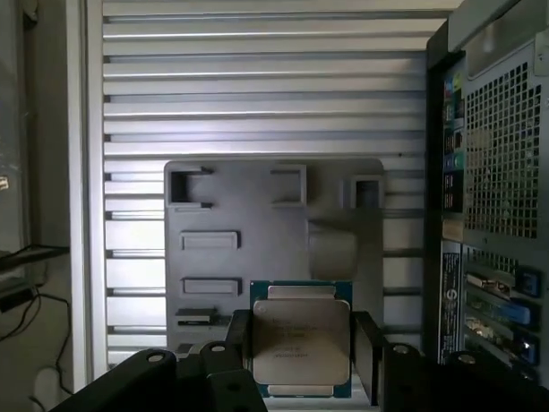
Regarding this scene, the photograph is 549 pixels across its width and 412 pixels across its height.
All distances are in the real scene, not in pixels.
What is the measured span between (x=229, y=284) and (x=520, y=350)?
0.230 meters

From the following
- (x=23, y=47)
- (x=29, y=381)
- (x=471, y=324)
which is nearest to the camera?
(x=471, y=324)

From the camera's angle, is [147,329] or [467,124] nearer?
[467,124]

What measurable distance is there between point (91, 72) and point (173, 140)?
107 mm

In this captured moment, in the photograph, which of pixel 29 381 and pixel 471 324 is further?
pixel 29 381

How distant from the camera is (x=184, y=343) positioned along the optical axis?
0.345 meters

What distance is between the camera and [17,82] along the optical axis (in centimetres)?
107.1

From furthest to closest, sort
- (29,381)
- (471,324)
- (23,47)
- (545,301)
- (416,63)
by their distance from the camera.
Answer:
1. (29,381)
2. (23,47)
3. (416,63)
4. (471,324)
5. (545,301)

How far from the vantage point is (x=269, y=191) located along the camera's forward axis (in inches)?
13.58

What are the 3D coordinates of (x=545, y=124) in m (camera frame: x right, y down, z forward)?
(0.154, -0.046, 0.198)

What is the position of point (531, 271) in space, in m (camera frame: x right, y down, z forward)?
(0.154, 0.040, 0.208)

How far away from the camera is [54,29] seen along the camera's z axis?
1.187 meters

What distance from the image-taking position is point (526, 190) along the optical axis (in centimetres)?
21.4

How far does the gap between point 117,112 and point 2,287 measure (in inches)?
45.45

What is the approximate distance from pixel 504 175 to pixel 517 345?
11.0 cm

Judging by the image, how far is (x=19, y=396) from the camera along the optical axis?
120.7cm

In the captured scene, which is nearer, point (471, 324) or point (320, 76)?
point (471, 324)

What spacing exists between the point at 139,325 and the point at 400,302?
10.47 inches

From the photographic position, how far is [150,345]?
1.165 ft

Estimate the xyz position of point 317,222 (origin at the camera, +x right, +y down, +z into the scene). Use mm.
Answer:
(42, 16, 343)

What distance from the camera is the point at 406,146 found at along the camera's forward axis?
0.348 m

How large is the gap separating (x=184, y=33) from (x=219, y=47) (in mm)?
38

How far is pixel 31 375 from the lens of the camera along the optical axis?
1.203 meters
